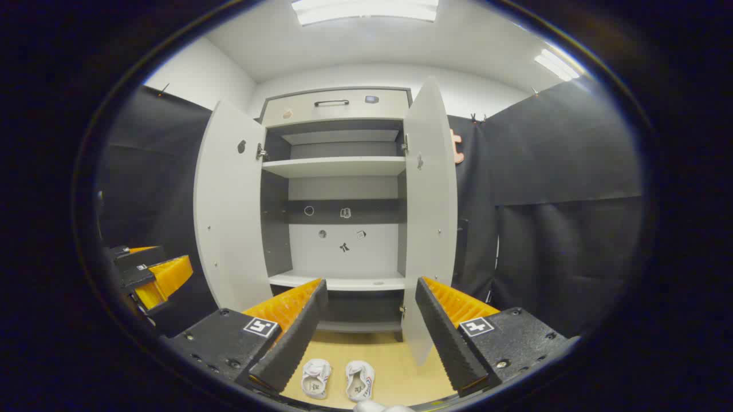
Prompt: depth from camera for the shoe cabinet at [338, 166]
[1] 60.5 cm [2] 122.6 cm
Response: 1

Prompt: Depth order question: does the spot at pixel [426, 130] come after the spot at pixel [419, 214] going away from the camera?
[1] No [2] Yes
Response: 1

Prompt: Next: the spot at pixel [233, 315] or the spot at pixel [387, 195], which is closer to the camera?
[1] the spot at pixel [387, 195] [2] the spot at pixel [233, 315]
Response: 2

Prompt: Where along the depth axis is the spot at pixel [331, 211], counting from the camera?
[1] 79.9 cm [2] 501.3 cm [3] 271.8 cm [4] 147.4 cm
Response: 1

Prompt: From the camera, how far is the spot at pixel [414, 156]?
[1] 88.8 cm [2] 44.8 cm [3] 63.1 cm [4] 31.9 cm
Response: 2

